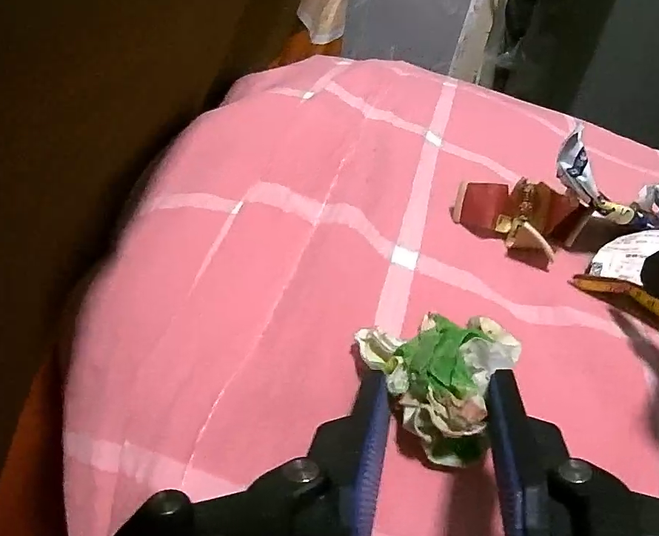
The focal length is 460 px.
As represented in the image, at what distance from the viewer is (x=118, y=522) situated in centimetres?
10.5

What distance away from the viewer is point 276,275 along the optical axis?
0.149m

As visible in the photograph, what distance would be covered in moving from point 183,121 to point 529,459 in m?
0.242

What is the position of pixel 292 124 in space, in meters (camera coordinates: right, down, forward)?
(-0.019, -0.067, 0.208)

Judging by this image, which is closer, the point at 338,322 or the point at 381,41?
the point at 338,322

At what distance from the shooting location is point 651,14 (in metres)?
0.765

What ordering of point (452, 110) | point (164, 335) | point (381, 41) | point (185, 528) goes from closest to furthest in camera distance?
point (185, 528)
point (164, 335)
point (452, 110)
point (381, 41)

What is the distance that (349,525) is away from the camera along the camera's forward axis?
0.069 metres

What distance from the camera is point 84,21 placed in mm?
105

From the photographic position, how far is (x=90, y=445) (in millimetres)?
125

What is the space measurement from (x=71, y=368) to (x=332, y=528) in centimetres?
12.7

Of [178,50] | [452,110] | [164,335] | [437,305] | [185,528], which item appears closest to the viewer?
[185,528]

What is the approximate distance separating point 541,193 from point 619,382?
0.092 m

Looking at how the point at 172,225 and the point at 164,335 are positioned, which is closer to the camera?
the point at 164,335

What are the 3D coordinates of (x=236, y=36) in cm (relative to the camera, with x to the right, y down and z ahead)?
(-7.2, -15.8, 28.5)

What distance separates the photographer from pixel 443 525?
10.5 centimetres

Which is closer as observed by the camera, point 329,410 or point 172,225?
point 329,410

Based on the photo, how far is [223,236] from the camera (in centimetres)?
16.0

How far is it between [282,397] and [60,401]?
0.349ft

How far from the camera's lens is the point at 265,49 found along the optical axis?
354 mm

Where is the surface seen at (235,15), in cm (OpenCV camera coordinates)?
(-6.9, -16.1, 26.2)

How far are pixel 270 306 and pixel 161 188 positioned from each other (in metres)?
0.092

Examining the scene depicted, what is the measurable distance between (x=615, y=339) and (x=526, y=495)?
0.117 meters
